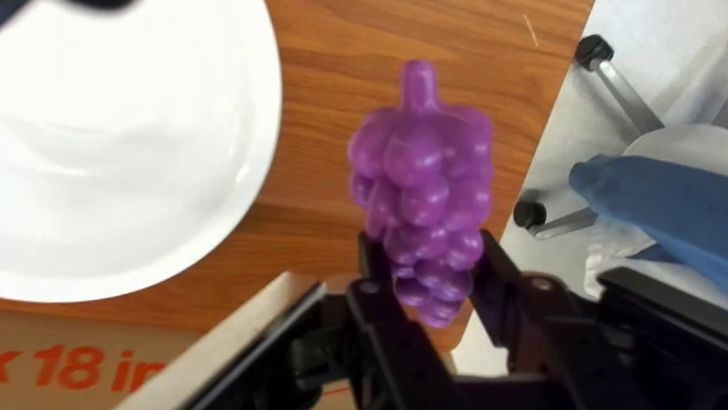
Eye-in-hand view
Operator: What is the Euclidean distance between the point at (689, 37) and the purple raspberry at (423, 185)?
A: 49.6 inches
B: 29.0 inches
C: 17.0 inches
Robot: A
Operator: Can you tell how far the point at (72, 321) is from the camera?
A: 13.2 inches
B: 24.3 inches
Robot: A
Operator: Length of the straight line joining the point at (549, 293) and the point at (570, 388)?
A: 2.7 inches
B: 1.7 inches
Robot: B
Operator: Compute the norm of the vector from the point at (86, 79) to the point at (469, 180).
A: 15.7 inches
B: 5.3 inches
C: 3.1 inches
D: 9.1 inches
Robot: D
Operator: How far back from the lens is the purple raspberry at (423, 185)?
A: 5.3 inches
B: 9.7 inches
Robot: A
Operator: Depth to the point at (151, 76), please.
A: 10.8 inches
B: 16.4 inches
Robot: A
